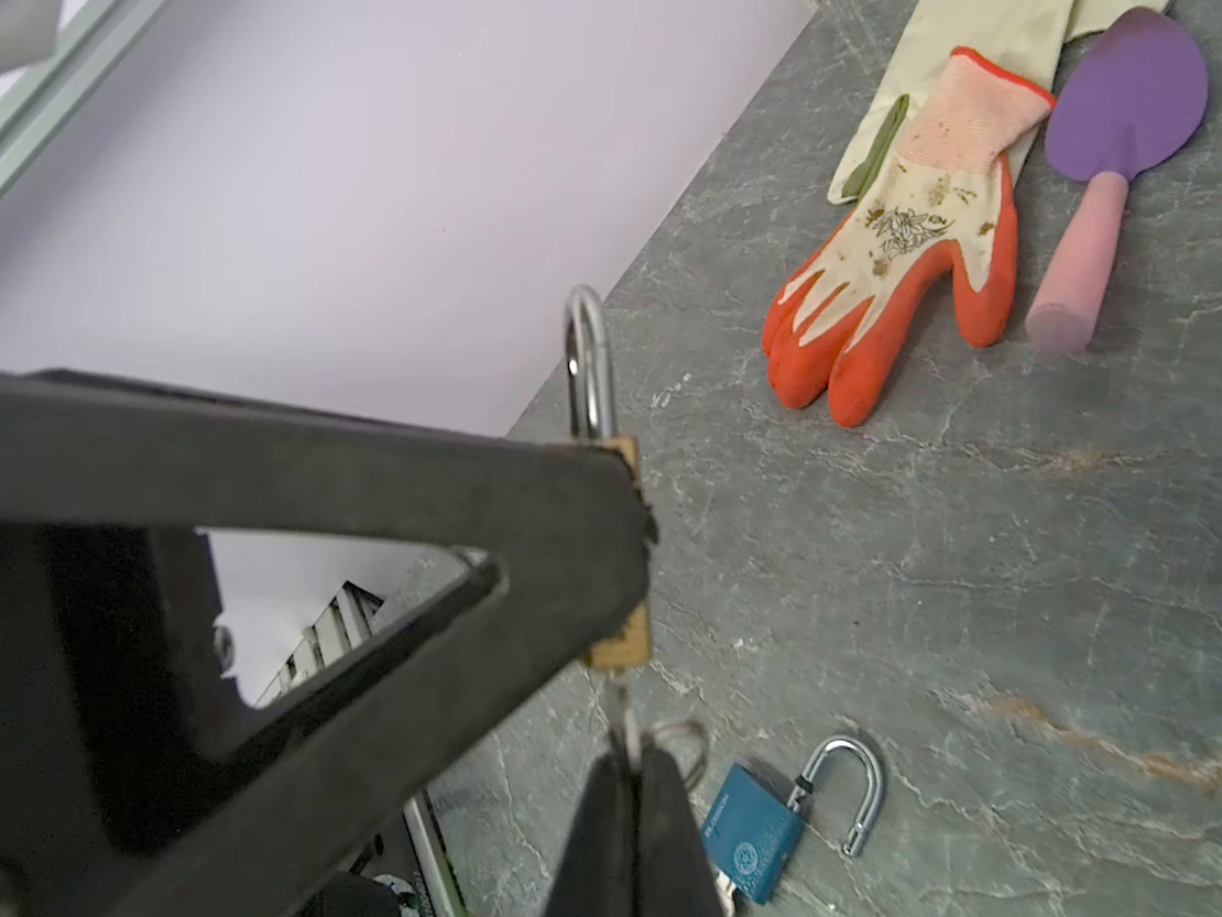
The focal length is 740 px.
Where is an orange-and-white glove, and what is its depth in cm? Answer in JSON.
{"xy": [936, 224], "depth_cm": 41.5}
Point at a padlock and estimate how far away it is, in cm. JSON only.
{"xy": [752, 829], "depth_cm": 30.5}
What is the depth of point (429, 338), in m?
0.64
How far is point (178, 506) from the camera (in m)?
0.07
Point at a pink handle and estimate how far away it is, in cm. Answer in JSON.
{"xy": [1075, 283], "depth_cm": 31.9}
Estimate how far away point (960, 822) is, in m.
0.27
